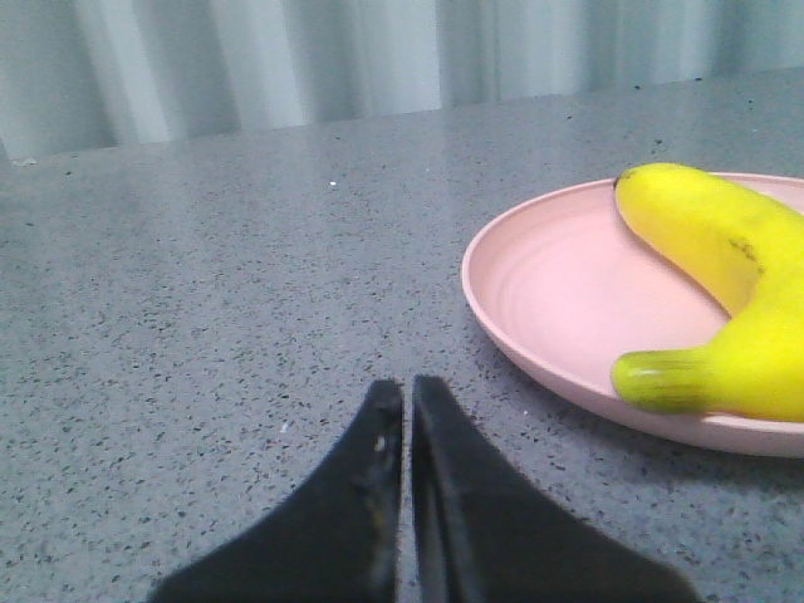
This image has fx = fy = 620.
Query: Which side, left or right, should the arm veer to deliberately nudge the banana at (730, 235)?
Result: right
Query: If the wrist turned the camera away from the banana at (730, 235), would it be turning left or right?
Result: left
